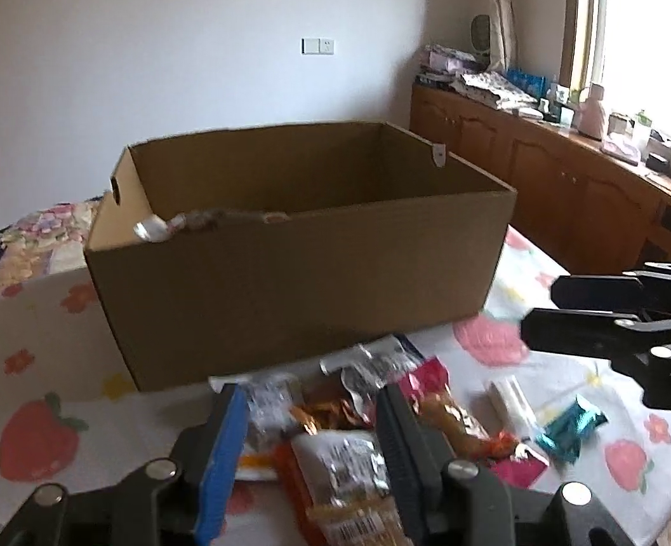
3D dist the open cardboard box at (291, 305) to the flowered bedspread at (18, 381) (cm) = 25.0
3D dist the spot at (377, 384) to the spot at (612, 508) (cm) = 20.0
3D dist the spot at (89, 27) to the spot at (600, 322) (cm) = 206.7
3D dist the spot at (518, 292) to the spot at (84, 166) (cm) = 202.4
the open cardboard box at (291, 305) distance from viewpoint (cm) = 25.8
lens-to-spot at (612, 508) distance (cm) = 18.1
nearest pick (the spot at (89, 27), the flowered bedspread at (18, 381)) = flowered bedspread at (18, 381)
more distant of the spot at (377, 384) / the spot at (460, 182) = spot at (460, 182)
